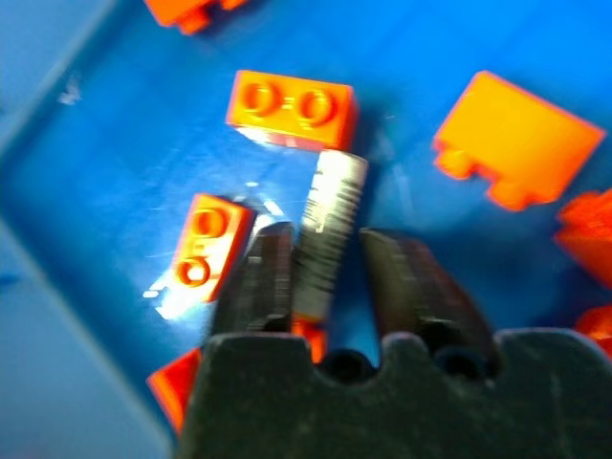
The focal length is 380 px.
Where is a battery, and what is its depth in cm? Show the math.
Position in the image: (338, 181)
Edge pixels: (302, 318), (345, 152)
Size in the image = √((345 − 302)² + (318 − 152)²) = 171 px
Real size ≈ 4.9 cm
Depth = focal length × real size ÷ size in the image = 380 × 4.9 ÷ 171 = 10.9 cm
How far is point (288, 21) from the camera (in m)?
0.114
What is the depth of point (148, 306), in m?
0.121
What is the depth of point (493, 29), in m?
0.099
